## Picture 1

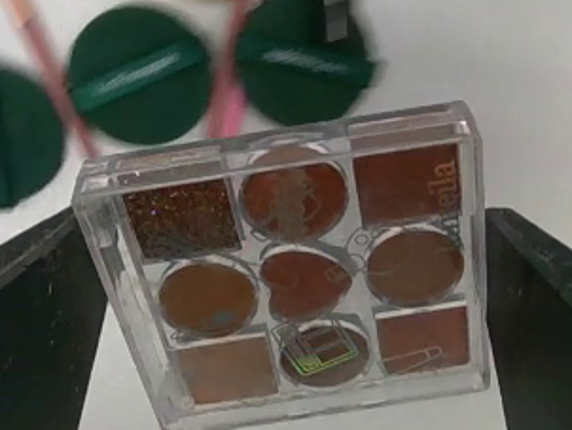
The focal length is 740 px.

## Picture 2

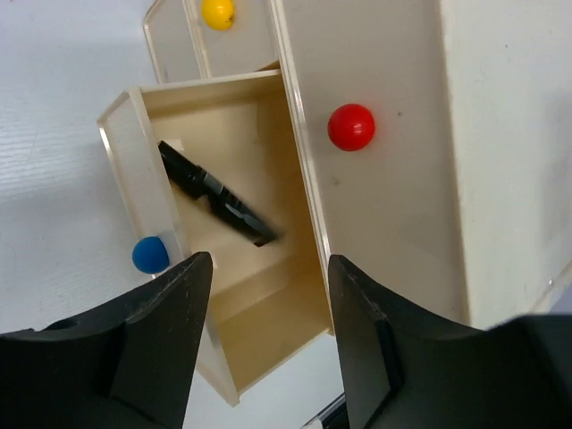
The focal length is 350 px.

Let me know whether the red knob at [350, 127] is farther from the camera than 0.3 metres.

nope

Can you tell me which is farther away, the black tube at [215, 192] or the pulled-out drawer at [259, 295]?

the pulled-out drawer

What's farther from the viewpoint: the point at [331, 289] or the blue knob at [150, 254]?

the blue knob at [150, 254]

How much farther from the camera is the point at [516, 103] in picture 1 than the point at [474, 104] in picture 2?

0.158 metres

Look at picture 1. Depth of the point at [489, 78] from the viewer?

0.279 metres

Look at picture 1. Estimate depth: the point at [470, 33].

0.274 metres

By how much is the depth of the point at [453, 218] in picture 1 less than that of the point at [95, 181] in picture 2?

0.132 metres

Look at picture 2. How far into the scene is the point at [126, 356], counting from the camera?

0.071 metres

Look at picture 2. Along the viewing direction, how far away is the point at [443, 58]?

0.114 metres

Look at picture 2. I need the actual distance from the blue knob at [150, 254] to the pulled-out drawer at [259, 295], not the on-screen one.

0.097 metres

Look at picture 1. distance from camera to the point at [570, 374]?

0.094 metres

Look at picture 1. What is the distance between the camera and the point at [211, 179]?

0.123 metres

